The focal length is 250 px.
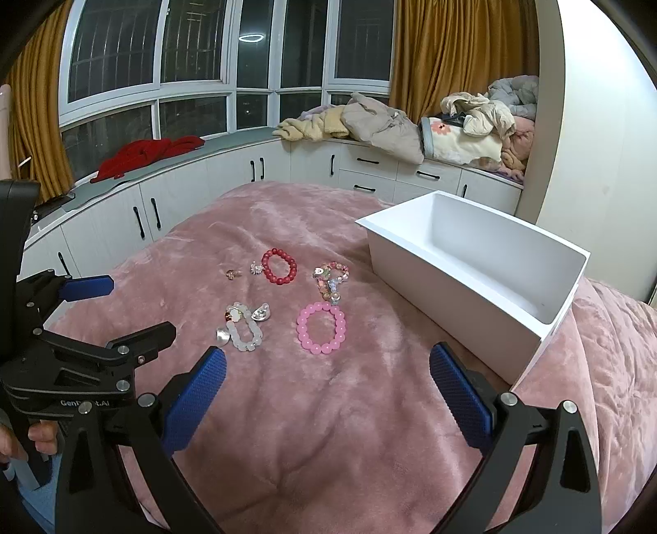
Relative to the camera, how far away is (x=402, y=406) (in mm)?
214

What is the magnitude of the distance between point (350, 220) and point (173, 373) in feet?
1.30

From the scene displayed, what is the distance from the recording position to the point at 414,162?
1186 mm

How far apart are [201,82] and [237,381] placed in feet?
6.27

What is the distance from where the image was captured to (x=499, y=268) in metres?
0.32

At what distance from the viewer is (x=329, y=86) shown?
1659 millimetres

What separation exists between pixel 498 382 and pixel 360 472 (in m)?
0.17

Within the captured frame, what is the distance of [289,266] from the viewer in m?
0.39

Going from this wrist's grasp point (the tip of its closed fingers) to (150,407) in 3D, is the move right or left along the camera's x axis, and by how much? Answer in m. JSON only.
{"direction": "left", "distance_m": 0.058}

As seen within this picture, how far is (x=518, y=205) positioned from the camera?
105.3 centimetres

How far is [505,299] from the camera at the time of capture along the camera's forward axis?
0.17 m

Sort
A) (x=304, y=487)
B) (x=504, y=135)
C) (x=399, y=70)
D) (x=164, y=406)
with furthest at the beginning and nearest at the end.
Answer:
(x=399, y=70), (x=504, y=135), (x=304, y=487), (x=164, y=406)

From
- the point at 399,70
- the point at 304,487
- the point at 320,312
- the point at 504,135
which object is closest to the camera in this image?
the point at 304,487

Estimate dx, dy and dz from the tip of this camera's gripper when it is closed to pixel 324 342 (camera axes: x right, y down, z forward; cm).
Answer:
(-0.6, 4.4, 15.7)

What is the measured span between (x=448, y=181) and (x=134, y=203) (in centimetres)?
147.7

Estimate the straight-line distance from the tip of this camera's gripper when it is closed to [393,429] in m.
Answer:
0.14

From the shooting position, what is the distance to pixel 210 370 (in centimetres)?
9.2

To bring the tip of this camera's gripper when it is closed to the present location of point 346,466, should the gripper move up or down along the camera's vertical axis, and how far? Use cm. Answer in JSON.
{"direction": "down", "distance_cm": 13.2}

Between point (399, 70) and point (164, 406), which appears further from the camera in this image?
point (399, 70)

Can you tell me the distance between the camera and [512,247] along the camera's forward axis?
0.29m

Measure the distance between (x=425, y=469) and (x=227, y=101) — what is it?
2.21m

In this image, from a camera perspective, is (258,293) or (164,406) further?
(258,293)

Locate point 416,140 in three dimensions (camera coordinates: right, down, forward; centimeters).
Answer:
(46.8, -70.2, 115.3)

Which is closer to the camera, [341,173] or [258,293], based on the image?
[258,293]

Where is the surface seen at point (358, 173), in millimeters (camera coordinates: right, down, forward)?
(180, -590, 1417)

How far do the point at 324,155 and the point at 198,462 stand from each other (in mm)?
1559

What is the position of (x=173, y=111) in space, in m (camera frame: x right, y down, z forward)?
(-1.011, -1.057, 1.164)
